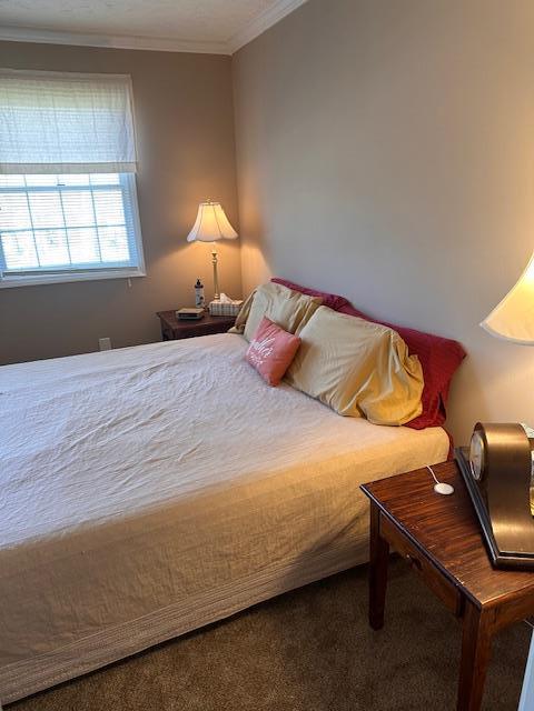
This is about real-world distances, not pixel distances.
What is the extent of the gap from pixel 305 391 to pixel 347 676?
44.7 inches

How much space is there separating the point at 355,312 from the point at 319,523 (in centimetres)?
118

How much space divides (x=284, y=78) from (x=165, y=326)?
1858 mm

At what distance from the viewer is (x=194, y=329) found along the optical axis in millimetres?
3424

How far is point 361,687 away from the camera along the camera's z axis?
4.87 feet

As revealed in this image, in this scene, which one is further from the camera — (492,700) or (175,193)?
(175,193)

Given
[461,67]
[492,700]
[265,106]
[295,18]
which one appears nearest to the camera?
[492,700]

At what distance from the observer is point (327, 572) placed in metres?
1.82

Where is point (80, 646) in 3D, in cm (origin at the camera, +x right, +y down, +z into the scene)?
(-57, 89, 148)

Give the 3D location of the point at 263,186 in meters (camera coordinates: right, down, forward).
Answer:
(-0.03, -1.22, 3.47)

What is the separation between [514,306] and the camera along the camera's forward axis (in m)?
1.36

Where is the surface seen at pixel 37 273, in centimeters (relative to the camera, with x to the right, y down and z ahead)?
(-169, -60, 356)

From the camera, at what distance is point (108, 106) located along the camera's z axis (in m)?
3.39

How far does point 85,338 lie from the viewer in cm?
379

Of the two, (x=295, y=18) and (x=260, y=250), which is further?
(x=260, y=250)

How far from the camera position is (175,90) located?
3555 millimetres

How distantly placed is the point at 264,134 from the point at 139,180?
3.30 ft

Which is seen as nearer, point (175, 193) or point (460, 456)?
point (460, 456)

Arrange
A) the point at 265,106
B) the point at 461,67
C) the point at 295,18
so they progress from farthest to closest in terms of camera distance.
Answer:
1. the point at 265,106
2. the point at 295,18
3. the point at 461,67

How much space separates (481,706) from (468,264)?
1.41 meters

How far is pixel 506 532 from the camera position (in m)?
1.21

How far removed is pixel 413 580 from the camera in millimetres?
1876

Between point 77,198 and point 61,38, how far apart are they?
3.30 ft
